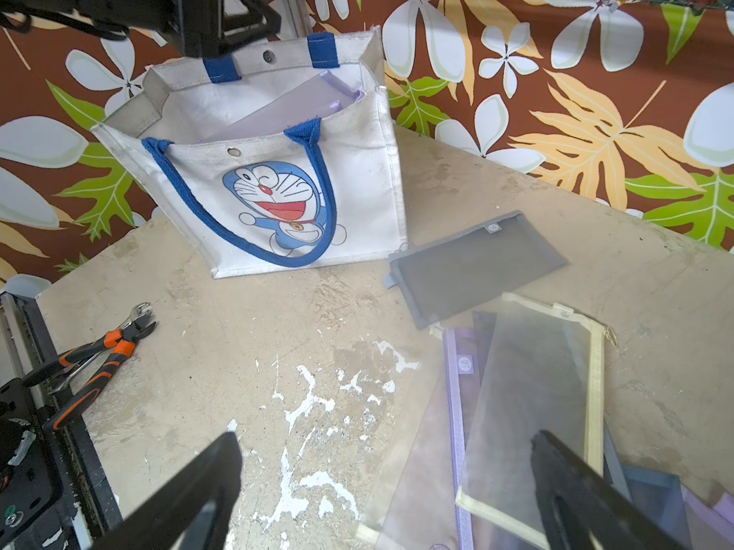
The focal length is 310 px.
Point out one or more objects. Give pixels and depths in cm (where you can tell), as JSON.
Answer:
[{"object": "grey pouch", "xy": [474, 266], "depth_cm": 44.0}, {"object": "sheer mesh cream-edged pouch", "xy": [532, 394]}, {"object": "canvas bag", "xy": [365, 190], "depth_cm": 39.0}, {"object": "lilac-trimmed pouch", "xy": [458, 428], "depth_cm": 31.3}, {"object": "blue woven handle", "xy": [326, 190], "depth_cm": 33.8}]

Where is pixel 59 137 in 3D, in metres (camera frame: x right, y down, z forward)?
(-0.498, -0.209, 0.530)

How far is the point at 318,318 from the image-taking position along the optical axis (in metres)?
0.440

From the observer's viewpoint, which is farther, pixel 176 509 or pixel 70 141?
pixel 70 141

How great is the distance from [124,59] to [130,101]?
28.2 centimetres

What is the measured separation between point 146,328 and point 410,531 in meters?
0.437

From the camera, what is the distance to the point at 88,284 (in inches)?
21.86

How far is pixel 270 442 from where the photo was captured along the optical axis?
360mm

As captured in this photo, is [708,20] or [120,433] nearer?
[708,20]

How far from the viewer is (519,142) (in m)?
0.529

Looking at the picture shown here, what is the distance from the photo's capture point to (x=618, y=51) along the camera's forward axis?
0.366 m

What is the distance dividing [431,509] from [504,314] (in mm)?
208

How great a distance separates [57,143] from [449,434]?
2.365 feet

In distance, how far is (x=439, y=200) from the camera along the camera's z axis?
53.4 centimetres

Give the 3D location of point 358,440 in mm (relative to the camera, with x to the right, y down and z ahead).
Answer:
(-8, 171, 345)

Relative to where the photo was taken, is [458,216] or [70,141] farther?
[70,141]

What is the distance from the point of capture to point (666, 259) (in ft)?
1.316

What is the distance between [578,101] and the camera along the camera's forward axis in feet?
1.407
